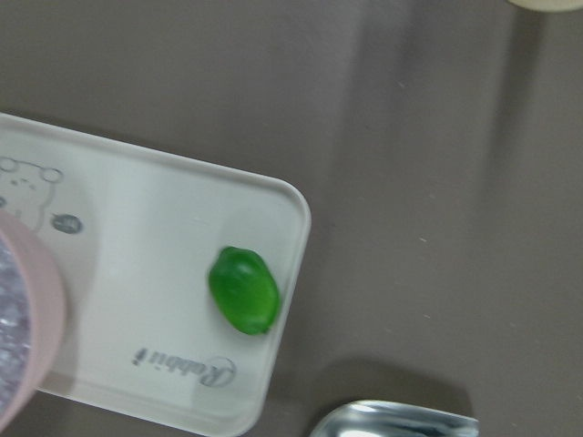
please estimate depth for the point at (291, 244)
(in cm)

The point at (291, 244) sits about 34.9 centimeters away.

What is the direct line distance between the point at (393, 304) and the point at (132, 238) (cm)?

The distance is about 22.6 centimeters.

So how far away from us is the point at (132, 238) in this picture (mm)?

About 358 millimeters from the camera.

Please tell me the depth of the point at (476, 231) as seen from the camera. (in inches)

Looks like 13.5 inches.

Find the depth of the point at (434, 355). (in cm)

I'd say 34.6 centimeters.

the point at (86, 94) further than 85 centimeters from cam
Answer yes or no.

No.

